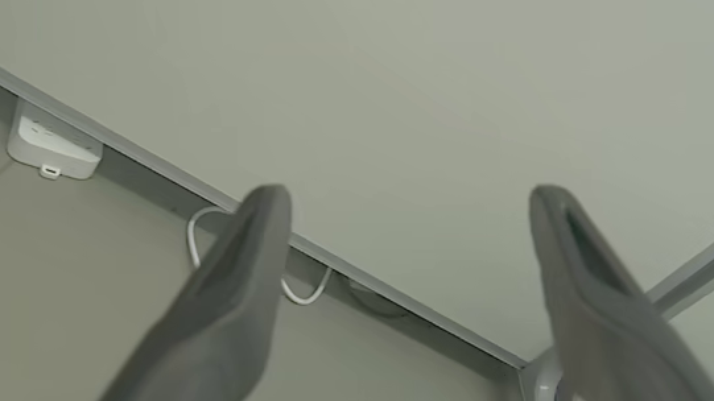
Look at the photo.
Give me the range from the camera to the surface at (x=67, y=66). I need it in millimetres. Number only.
704
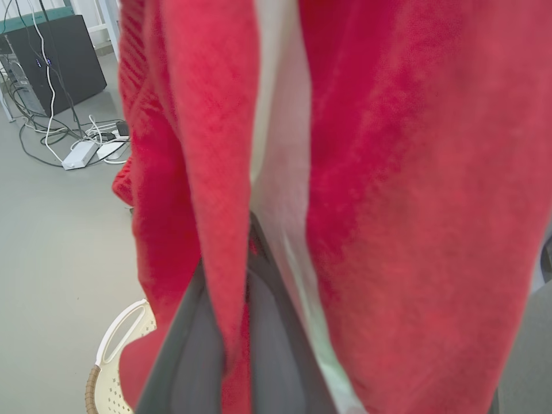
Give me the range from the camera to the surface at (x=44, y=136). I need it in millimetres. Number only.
1261
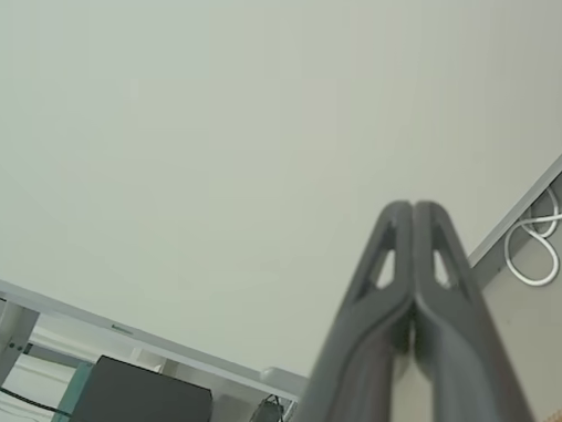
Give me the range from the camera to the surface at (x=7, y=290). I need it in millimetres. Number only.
955
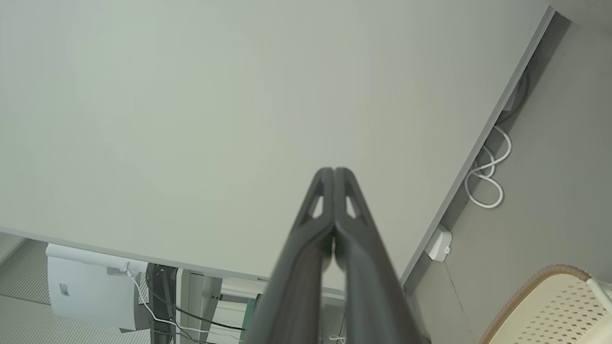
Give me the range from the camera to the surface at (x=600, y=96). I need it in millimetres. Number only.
495
